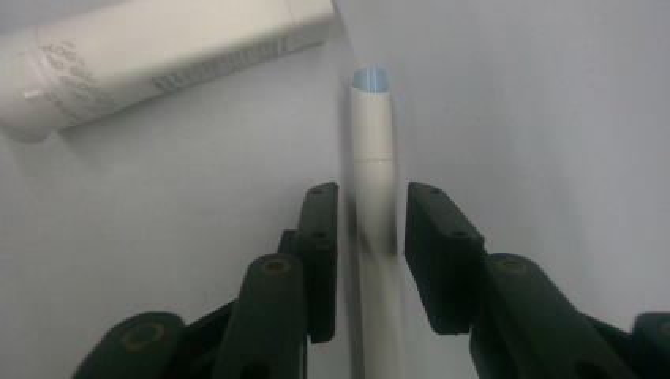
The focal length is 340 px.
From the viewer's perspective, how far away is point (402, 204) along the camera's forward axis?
4.55 inches

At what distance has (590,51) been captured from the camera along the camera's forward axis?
4.95 inches

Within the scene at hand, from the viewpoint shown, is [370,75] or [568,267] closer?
[370,75]

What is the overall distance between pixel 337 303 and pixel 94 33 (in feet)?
0.34

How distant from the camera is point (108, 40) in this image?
0.08 meters

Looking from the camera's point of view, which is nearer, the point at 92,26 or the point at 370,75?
the point at 92,26

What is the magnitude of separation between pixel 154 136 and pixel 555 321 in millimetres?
111

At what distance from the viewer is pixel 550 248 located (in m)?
0.13

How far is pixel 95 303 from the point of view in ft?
0.35

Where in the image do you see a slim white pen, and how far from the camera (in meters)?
[373, 190], 0.091 meters

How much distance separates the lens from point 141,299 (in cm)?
10.9

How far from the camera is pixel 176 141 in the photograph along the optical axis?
0.11 meters

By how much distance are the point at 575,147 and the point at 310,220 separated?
0.11 m

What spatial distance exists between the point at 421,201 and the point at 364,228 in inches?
0.70

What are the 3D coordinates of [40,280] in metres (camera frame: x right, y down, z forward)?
(-0.090, 0.028, 0.104)

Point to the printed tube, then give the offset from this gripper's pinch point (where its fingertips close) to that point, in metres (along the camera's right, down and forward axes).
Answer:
(158, 54), offset (-0.053, -0.040, -0.028)

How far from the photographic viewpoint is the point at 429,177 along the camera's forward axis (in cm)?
12.1

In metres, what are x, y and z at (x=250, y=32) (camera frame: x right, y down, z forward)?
(-0.022, -0.041, 0.088)

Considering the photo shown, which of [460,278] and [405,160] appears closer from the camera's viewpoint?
[460,278]
